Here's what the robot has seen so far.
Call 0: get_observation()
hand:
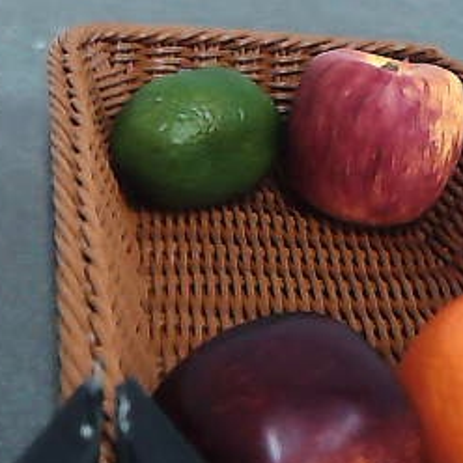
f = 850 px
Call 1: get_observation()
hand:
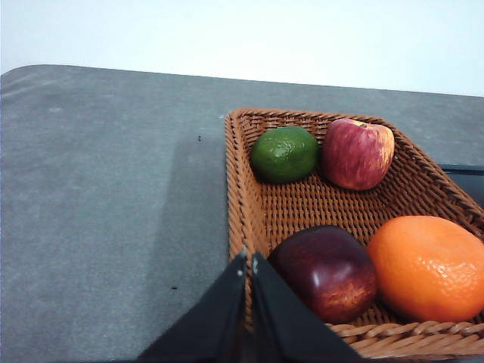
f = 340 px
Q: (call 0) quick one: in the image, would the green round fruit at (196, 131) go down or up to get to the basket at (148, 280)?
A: down
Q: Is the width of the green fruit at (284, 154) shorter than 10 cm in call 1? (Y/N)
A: Y
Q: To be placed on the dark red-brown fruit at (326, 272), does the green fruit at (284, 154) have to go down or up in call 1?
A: down
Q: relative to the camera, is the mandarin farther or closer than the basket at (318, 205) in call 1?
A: closer
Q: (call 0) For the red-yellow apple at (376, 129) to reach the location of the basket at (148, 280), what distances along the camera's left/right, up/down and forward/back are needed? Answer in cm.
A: left by 8.9 cm, down by 5.9 cm, back by 0.7 cm
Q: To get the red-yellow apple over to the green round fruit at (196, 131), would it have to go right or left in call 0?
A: left
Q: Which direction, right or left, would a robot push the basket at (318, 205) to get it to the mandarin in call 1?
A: right
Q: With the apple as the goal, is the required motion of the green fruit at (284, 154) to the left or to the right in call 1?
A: right
